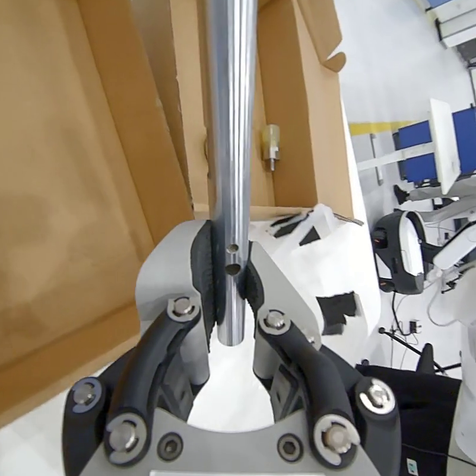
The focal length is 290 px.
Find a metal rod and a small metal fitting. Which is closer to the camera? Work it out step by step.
Metal rod: pixel (226, 78), depth: about 8.5 cm
Small metal fitting: pixel (270, 147), depth: about 38.7 cm
Compare the depths: 8.5 < 38.7
Closer to the camera: metal rod
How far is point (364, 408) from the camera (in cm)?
6.7
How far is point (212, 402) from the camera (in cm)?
31.2
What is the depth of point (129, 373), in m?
0.070
